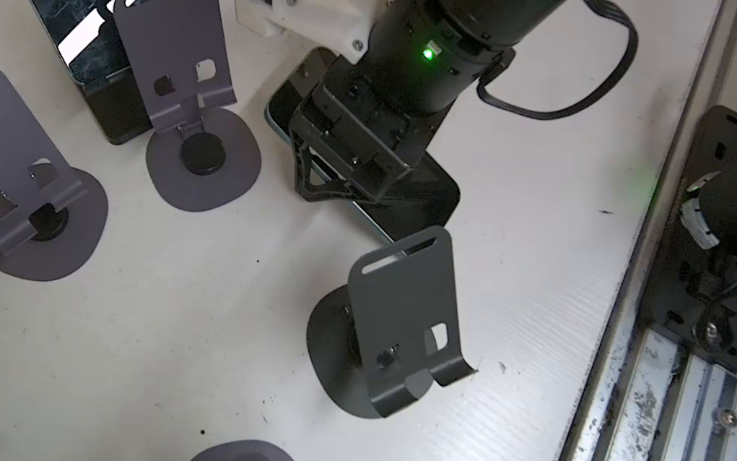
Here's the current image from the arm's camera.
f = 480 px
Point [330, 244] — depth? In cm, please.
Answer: Estimated at 34.0 cm.
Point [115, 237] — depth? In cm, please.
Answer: Estimated at 30.9 cm.
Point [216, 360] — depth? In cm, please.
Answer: Estimated at 29.4 cm.
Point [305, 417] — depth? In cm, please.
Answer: Estimated at 29.3 cm.
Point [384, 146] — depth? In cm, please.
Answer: Estimated at 25.8 cm.
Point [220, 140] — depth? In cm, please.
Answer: Estimated at 35.3 cm.
